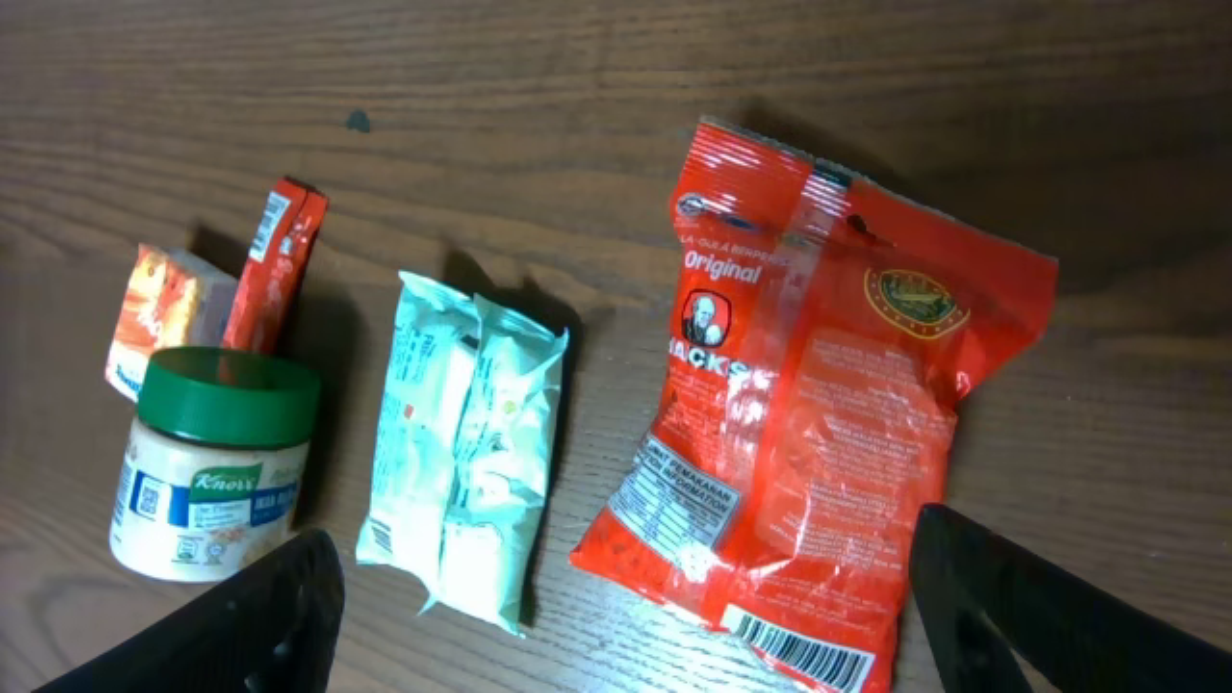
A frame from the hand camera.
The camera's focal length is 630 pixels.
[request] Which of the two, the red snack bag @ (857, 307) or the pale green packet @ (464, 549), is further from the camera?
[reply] The pale green packet
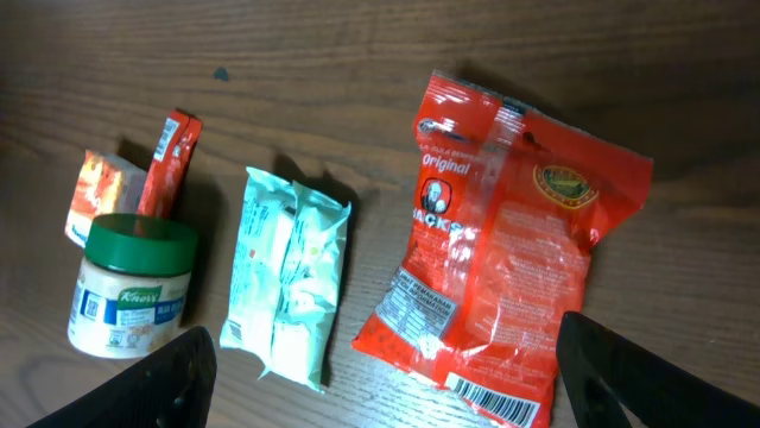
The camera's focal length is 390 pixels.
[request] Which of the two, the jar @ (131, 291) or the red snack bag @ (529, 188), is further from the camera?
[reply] The jar
